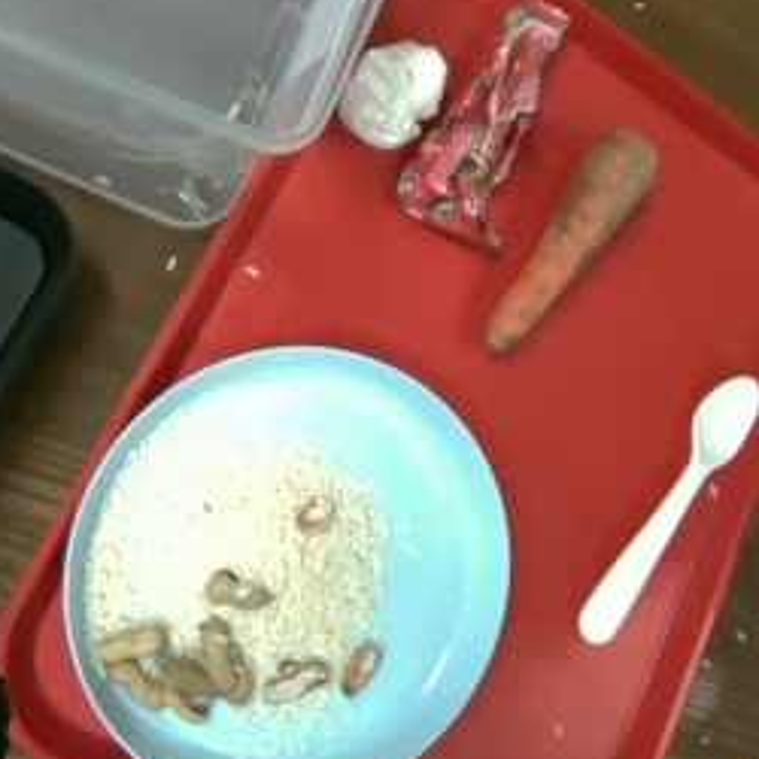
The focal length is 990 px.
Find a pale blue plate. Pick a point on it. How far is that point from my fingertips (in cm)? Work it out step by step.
Where the fingertips would meet: at (463, 681), depth ≈ 9.5 cm
Pale blue plate: at (305, 393), depth ≈ 41.6 cm
Forward = object depth − fingertip depth = 41.6 − 9.5 = 32.1 cm
Right of the fingertips ≈ -7.0 cm
Down from the fingertips ≈ -0.9 cm
Distance = √(forward² + right² + down²) = √(32.1² + (-7.0)² + (-0.9)²) = 32.9 cm
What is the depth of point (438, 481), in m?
0.439
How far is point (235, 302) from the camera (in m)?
0.417
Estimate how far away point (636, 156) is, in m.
0.472
